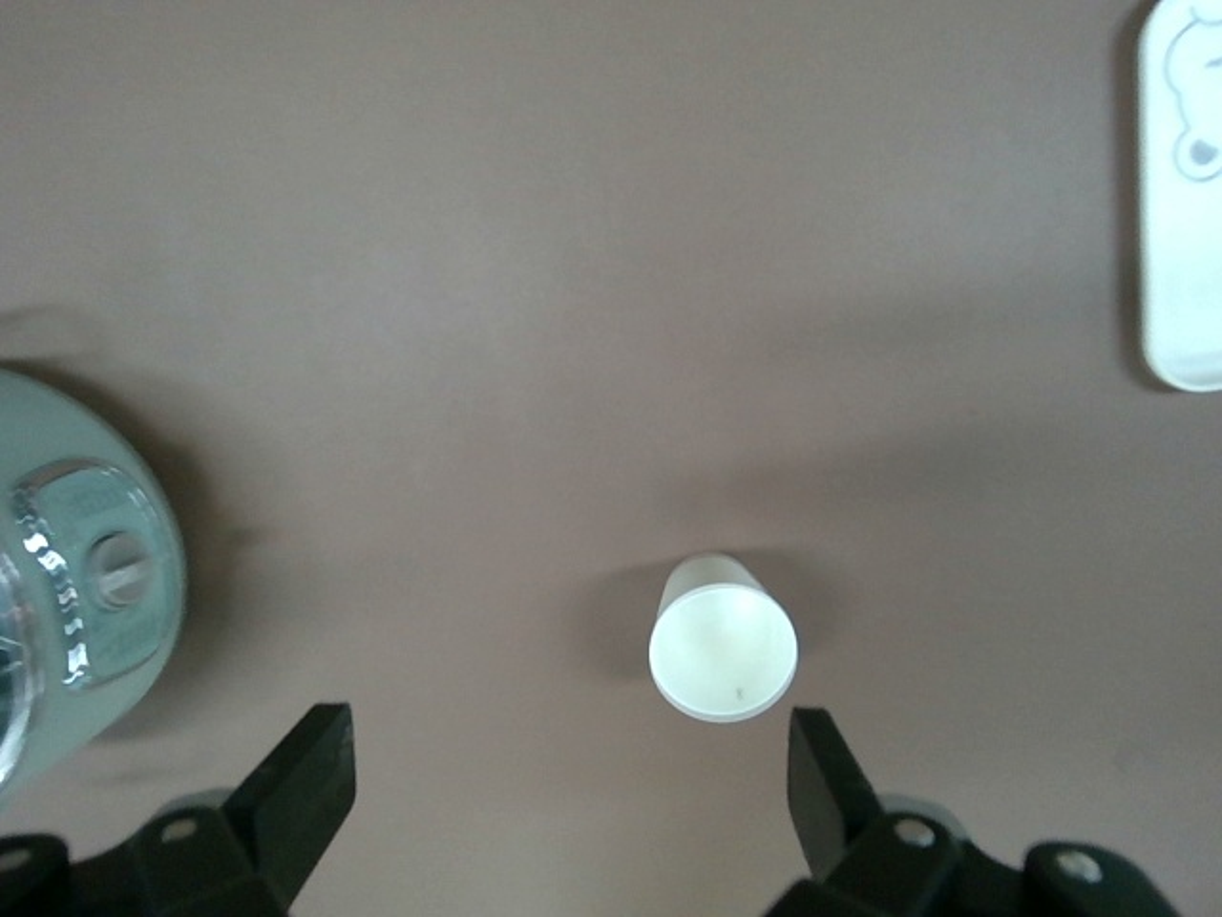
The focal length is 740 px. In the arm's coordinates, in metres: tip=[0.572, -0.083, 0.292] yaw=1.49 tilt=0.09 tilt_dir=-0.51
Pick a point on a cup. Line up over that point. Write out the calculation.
Cup: pixel (722, 644)
Spot straight below the gripper: (619, 484)
Error right in the image ~ 0.056 m
Error up in the image ~ -0.077 m
Image right, in the arm's axes = (cos(yaw), sin(yaw)) = (cos(1.49), sin(1.49)) = (0.081, 0.997)
Image up, in the arm's axes = (-sin(yaw), cos(yaw)) = (-0.997, 0.081)
Move = error right * image right + error up * image up = 0.056 * (0.081, 0.997) + (-0.077) * (-0.997, 0.081) = (0.081, 0.050) m
Target = tip + move = (0.572, -0.083) + (0.081, 0.050) = (0.653, -0.033) m
Distance to move = sqrt(0.081**2 + 0.050**2) = 0.095 m
Lined up before moving (within 0.02 m)? 0.095 >= 0.02, so no
